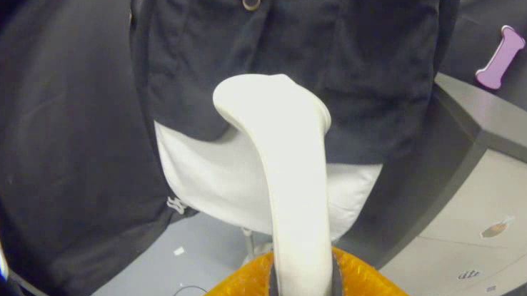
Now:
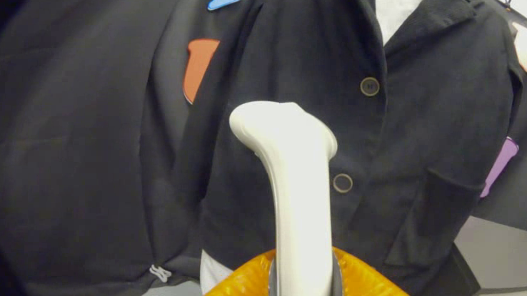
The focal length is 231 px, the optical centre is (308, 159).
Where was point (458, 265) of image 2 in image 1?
[438, 105]
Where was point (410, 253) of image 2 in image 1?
[350, 70]
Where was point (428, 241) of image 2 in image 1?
[369, 53]
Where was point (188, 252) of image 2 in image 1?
hidden
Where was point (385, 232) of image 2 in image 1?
[304, 41]
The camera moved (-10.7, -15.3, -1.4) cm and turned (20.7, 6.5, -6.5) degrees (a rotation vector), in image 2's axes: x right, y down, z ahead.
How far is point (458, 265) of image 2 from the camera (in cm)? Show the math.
In image 1: (438, 105)
Lens distortion: too large to triangulate
Depth by eye ≈ 25.4 cm
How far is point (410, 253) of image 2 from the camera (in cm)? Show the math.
In image 1: (350, 70)
Lens distortion: too large to triangulate
Depth by eye ≈ 24.7 cm
